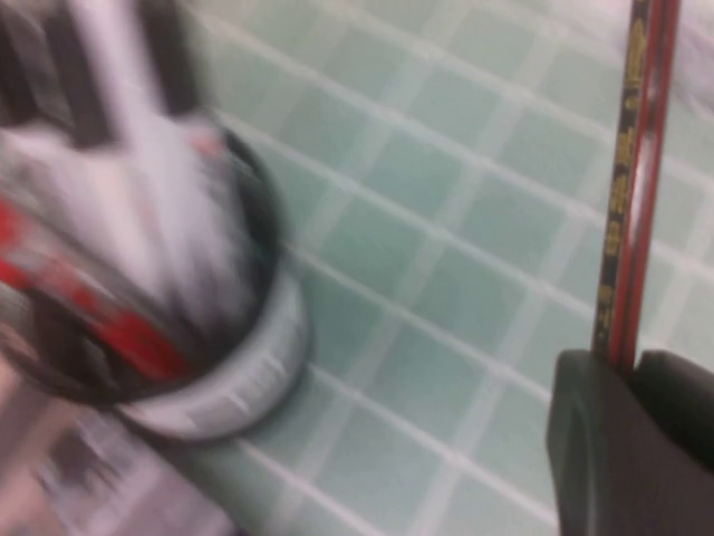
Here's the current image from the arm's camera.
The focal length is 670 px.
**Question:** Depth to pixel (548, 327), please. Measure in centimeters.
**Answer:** 29.9

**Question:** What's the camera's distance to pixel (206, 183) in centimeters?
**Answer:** 19.3

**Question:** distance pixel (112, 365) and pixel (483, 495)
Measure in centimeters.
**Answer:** 15.4

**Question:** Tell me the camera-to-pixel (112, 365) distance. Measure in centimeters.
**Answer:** 20.5

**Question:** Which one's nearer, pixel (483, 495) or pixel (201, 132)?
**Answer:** pixel (201, 132)

